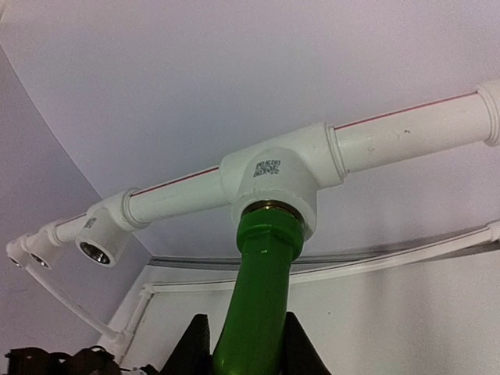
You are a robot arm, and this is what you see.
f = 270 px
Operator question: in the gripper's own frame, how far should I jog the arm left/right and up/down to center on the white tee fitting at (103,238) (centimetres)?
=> The alignment correction needed for the white tee fitting at (103,238) in the gripper's frame is 10.9 cm to the left and 2.8 cm down.
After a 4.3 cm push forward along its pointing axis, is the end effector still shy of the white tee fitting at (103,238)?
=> Yes
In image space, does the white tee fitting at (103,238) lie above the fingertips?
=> Yes.
